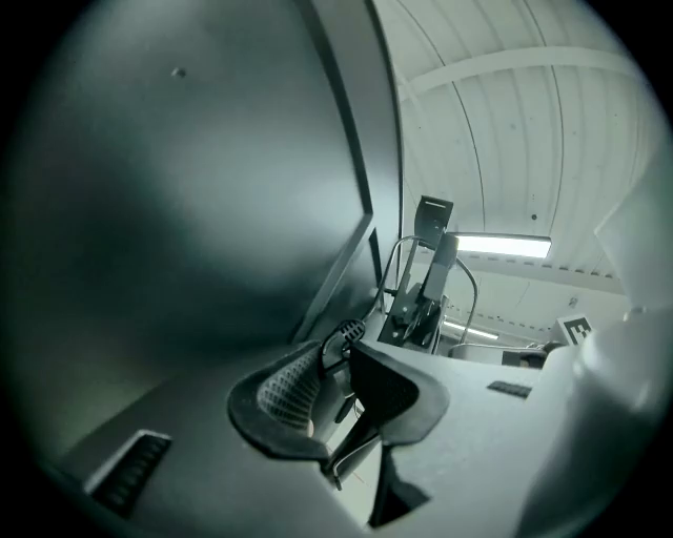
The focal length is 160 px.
Query: I'd like the distance from the camera to the surface at x=227, y=333.
A. 48 millimetres B. 69 millimetres C. 100 millimetres D. 33 millimetres
Result: B.
Query: I'd like the distance from the camera to the surface at x=427, y=137.
A. 970 millimetres B. 1497 millimetres
Result: A.
Query: I'd like the distance from the camera to the surface at x=350, y=294.
A. 124 millimetres B. 181 millimetres C. 264 millimetres D. 85 millimetres
Result: B.
Query: I'd like the distance from the camera to the surface at x=297, y=126.
A. 126 millimetres B. 64 millimetres C. 177 millimetres D. 90 millimetres
Result: B.
Query: I'd like the distance from the camera to the surface at x=206, y=331.
A. 218 millimetres B. 113 millimetres C. 59 millimetres
Result: C.
Query: I'd like the distance from the camera to the surface at x=283, y=288.
A. 62 millimetres B. 94 millimetres
Result: B.
